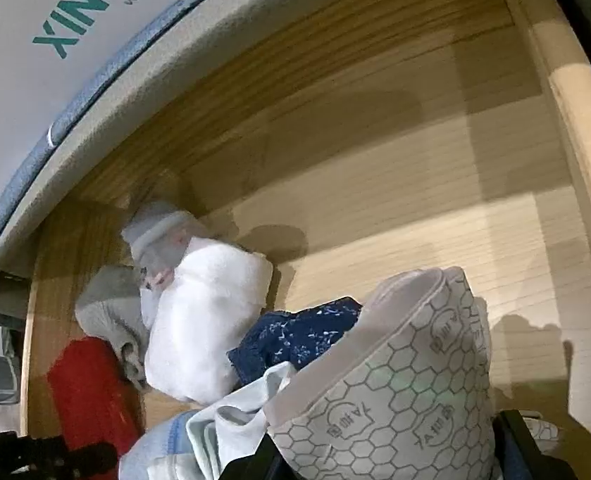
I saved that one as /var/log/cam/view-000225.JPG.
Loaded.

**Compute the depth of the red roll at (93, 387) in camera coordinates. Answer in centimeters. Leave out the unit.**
27.0

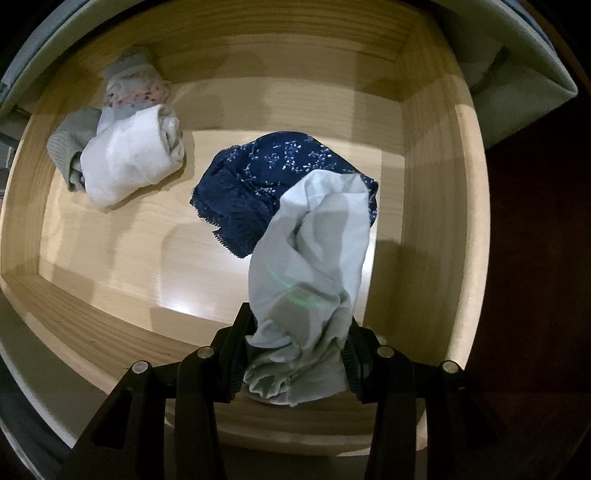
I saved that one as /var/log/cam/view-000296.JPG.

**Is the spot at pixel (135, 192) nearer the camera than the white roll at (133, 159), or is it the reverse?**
white roll at (133, 159)

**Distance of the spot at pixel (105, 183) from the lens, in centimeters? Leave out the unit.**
10.1

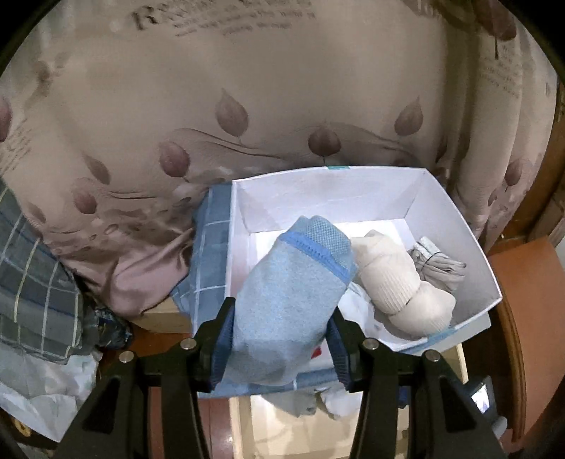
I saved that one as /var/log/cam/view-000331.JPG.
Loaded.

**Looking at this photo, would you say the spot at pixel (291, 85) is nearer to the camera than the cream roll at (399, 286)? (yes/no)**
no

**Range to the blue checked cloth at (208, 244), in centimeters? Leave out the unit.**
34.9

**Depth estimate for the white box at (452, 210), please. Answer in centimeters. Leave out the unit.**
22.3

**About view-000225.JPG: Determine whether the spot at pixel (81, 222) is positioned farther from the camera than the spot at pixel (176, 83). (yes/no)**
yes

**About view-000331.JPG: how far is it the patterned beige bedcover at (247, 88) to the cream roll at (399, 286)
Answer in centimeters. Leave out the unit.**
31.5

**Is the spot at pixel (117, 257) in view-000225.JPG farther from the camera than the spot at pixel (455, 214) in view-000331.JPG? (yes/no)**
yes

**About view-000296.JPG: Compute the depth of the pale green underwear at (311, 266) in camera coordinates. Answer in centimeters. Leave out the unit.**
7.9

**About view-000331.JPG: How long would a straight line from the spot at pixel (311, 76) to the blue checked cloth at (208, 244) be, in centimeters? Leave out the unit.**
30.2

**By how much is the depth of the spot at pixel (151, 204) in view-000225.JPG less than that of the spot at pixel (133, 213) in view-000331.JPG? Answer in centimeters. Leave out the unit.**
13.6

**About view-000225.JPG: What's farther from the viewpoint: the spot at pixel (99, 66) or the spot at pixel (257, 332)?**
spot at pixel (257, 332)

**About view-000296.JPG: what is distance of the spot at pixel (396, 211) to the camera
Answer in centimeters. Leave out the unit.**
13.4

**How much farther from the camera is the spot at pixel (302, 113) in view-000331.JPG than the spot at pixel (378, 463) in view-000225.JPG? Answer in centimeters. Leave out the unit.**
20.6

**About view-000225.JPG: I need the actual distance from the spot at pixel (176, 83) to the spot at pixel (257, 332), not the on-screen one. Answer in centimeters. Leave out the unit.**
11.8

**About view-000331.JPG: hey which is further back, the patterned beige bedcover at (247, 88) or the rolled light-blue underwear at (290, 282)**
patterned beige bedcover

